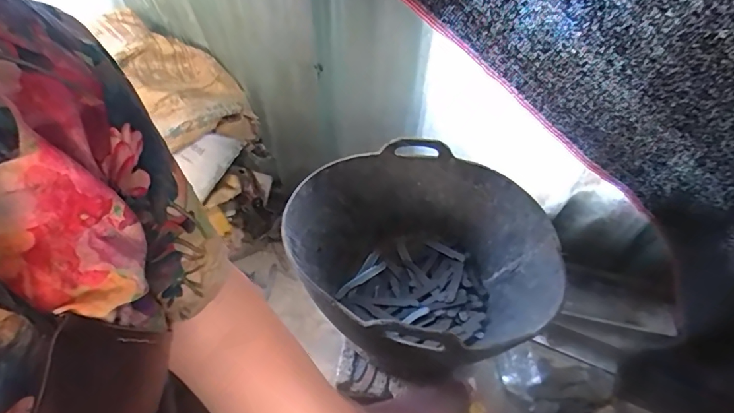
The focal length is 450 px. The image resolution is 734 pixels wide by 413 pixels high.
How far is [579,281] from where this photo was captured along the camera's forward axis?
1.315m

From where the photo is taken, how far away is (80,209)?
0.716 feet

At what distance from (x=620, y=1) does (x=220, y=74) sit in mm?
958

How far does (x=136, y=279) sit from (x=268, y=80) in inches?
38.93

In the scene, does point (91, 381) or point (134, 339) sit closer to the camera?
point (91, 381)

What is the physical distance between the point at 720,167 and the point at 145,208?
3.522 ft

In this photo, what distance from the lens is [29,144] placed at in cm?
20.1

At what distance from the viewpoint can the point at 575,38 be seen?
718 millimetres

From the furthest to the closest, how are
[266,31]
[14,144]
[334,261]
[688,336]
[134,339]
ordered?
[688,336] > [266,31] > [334,261] > [134,339] > [14,144]

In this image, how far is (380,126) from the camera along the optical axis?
106.7 cm

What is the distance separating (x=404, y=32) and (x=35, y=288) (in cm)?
82.6

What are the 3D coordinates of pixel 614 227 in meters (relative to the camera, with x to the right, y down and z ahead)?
(0.655, 0.055, 1.181)

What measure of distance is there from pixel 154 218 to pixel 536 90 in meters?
0.714

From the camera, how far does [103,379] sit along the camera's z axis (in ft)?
0.753

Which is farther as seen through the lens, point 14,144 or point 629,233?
point 629,233

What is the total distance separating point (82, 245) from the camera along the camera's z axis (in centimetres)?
22.5

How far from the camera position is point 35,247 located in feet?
0.676

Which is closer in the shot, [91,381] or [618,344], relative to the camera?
[91,381]

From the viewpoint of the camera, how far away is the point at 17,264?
0.201 metres

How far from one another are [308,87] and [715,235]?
0.983 metres

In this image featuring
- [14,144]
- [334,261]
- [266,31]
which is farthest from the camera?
[266,31]

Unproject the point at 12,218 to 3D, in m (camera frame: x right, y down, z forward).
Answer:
(-0.159, 0.005, 0.200)

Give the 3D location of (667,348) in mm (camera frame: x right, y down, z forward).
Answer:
(776, 367, 1150)
